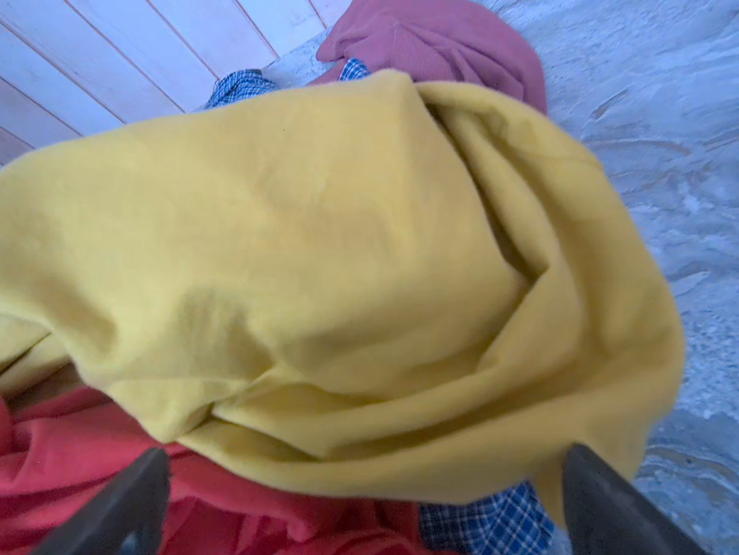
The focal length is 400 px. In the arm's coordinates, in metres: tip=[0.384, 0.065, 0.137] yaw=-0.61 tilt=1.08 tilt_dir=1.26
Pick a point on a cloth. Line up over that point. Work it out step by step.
Cloth: pixel (498, 529)
Where the gripper would land: (391, 471)
Gap right in the image ≈ 0.006 m
Gap up in the image ≈ -0.017 m
Image right, in the arm's axes = (cos(yaw), sin(yaw)) = (cos(-0.61), sin(-0.61)) = (0.820, -0.573)
Image up, in the arm's axes = (-sin(yaw), cos(yaw)) = (0.573, 0.820)
Move = gap right · image right + gap up · image up = 0.006 · (0.820, -0.573) + (-0.017) · (0.573, 0.820) = (-0.005, -0.017) m
Target = tip + move = (0.384, 0.065) + (-0.005, -0.017) = (0.379, 0.048) m
Length of the move = √((-0.005)² + (-0.017)²) = 0.018 m
Lined up already (within 0.02 m)? 0.018 < 0.02, so yes
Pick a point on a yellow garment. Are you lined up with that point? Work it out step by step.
Yellow garment: pixel (365, 298)
Where the gripper would land: (391, 471)
Gap right in the image ≈ 0.002 m
Gap up in the image ≈ 0.039 m
Image right, in the arm's axes = (cos(yaw), sin(yaw)) = (cos(-0.61), sin(-0.61)) = (0.820, -0.573)
Image up, in the arm's axes = (-sin(yaw), cos(yaw)) = (0.573, 0.820)
Move = gap right · image right + gap up · image up = 0.002 · (0.820, -0.573) + 0.039 · (0.573, 0.820) = (0.024, 0.031) m
Target = tip + move = (0.384, 0.065) + (0.024, 0.031) = (0.408, 0.096) m
Length of the move = √(0.024² + 0.031²) = 0.039 m
Lined up (within 0.02 m)? 0.039 ≥ 0.02, so no
